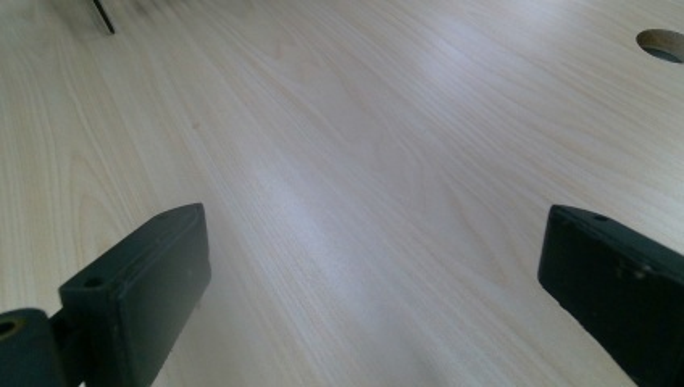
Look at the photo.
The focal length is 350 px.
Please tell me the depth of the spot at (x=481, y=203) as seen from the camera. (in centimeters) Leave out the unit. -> 20.9
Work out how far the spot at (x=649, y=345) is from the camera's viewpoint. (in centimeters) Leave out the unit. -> 6.6
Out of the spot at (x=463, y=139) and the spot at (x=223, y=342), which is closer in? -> spot at (x=223, y=342)
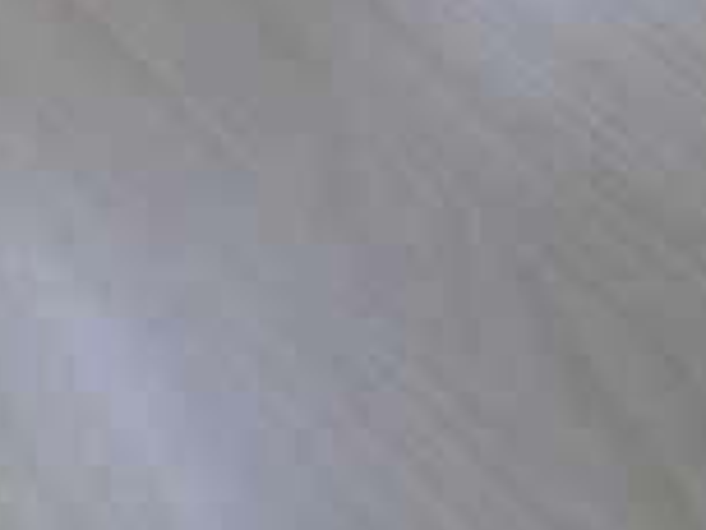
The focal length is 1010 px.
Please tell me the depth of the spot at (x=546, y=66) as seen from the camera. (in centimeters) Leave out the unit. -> 26.2
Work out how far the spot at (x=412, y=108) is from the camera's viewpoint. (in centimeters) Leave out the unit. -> 25.1
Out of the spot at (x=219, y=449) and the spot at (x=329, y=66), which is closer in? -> spot at (x=219, y=449)
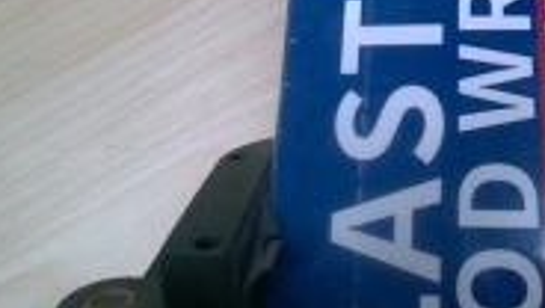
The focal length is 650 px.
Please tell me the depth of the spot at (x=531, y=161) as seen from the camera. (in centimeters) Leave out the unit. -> 8.3
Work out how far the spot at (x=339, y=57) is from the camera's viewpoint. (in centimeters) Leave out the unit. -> 9.5
